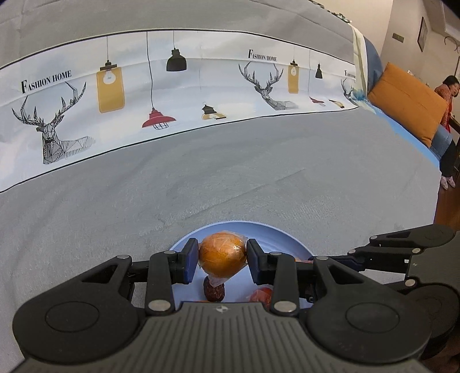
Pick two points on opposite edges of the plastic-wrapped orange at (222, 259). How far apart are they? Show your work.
Physical size: about 3.3 cm
Endpoints: (222, 231), (222, 278)
Apparent size = 278 - 231 = 47 px
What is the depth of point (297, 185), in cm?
37.6
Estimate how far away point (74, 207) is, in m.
0.267
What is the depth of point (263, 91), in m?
0.644
